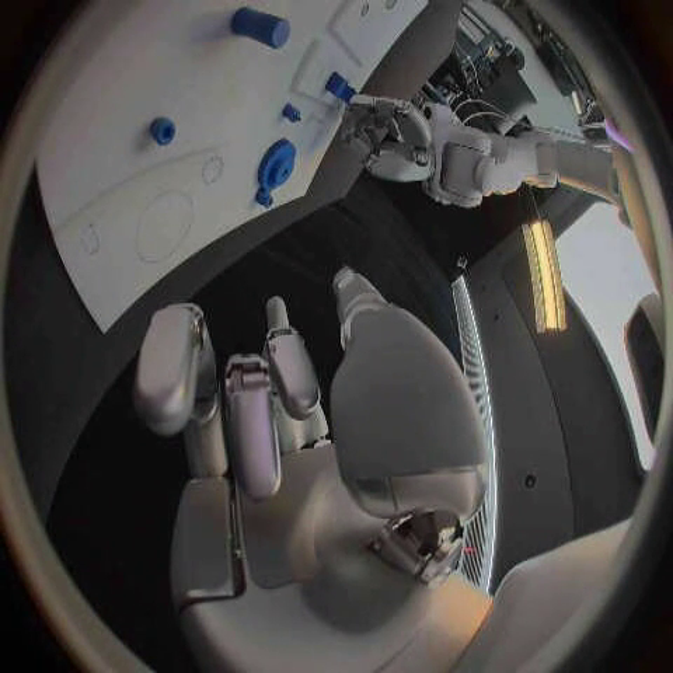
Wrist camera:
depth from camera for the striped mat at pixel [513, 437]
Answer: I'd need a view that shows the striped mat, and this one doesn't.
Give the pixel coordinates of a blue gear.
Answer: [276, 164]
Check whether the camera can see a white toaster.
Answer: no
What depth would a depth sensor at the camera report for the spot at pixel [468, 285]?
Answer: about 224.1 centimetres
